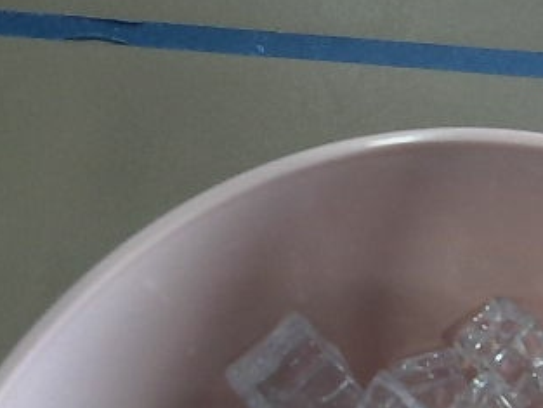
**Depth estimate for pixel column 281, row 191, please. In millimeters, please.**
It's roughly 160mm from the lens.

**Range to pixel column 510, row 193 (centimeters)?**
That's 16.9cm.

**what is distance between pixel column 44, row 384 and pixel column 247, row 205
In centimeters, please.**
My estimate is 5.0cm.

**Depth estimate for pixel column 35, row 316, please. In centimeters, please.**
Around 24.8cm.

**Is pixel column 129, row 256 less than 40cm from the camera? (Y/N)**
Y

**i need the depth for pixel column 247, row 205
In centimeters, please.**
Approximately 15.9cm.

